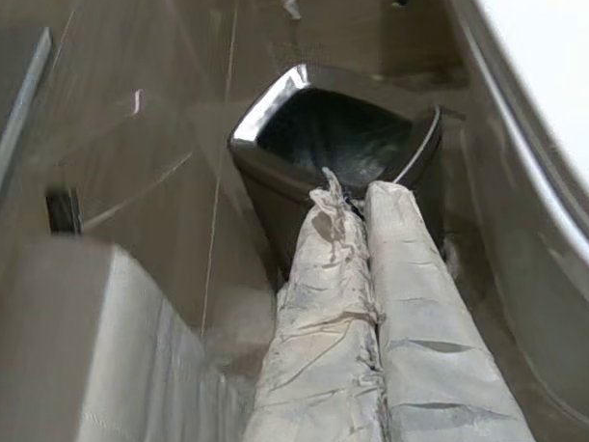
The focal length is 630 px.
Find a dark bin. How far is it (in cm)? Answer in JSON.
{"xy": [332, 121], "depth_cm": 80.9}
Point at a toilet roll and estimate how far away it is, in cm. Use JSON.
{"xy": [100, 415], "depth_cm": 24.4}
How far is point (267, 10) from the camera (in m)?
1.074
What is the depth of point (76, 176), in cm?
42.4
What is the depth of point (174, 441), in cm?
30.5
